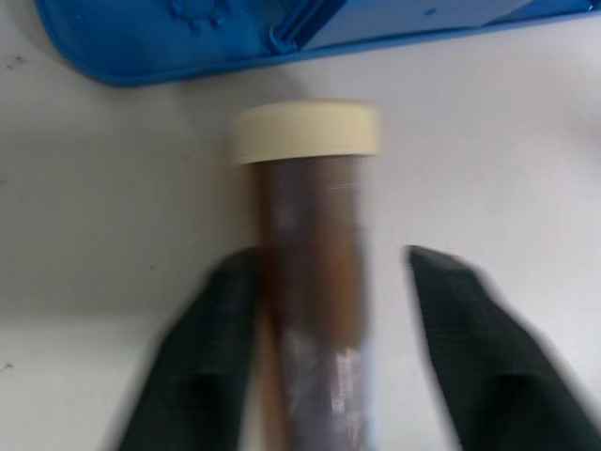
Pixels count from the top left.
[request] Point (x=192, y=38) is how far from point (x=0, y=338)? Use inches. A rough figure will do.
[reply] about 4 in
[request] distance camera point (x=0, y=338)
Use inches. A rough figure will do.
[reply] about 4 in
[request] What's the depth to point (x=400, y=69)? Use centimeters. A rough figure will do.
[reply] about 13 cm
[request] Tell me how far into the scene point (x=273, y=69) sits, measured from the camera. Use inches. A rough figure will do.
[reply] about 4 in
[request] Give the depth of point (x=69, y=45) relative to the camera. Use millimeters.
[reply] about 89 mm
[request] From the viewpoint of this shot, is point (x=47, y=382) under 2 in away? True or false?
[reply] false
